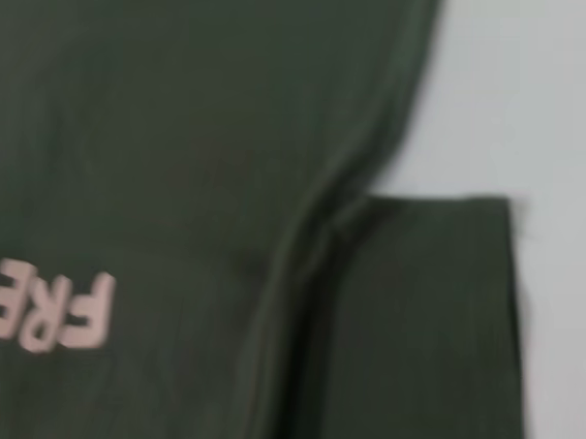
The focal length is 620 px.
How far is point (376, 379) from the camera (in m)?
0.30
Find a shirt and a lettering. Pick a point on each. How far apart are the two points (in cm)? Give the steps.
Shirt: pixel (182, 106), depth ≈ 45.0 cm
Lettering: pixel (24, 307), depth ≈ 43.2 cm
Gap in the image plane ≈ 17.6 cm
Depth gap = 45.0 - 43.2 = 1.8 cm
Total distance = √(gap in the image plane² + depth gap²) = √(17.6² + 1.8²) = 17.7 cm
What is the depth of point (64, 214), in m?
0.46
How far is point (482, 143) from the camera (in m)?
0.33
